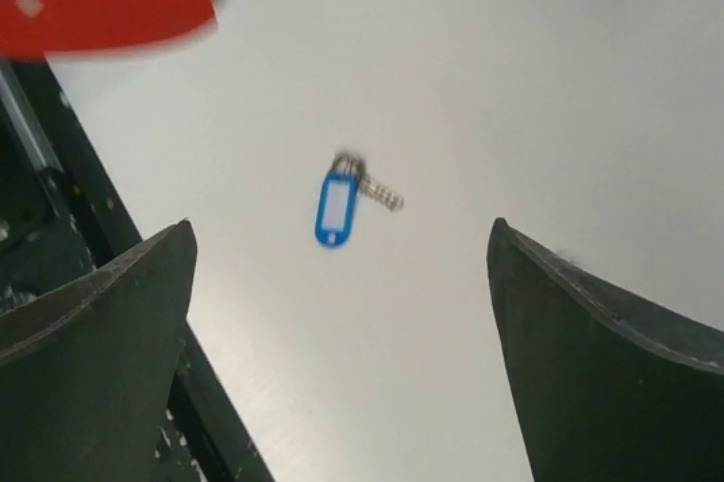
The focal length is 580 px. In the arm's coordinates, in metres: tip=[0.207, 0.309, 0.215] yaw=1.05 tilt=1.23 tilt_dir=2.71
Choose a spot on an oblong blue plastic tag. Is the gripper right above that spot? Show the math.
Oblong blue plastic tag: at (338, 189)
Where the gripper would land: (426, 313)
Error right in the image ≈ -0.052 m
Error up in the image ≈ 0.079 m
Image right, in the arm's axes = (cos(yaw), sin(yaw)) = (cos(1.05), sin(1.05)) = (0.498, 0.867)
Image up, in the arm's axes = (-sin(yaw), cos(yaw)) = (-0.867, 0.498)
Move = error right * image right + error up * image up = -0.052 * (0.498, 0.867) + 0.079 * (-0.867, 0.498) = (-0.094, -0.006) m
Goal = tip + move = (0.207, 0.309) + (-0.094, -0.006) = (0.113, 0.303) m
Length of the move = sqrt((-0.094)^2 + (-0.006)^2) = 0.094 m
Lined up (within 0.02 m)? 0.094 >= 0.02, so no
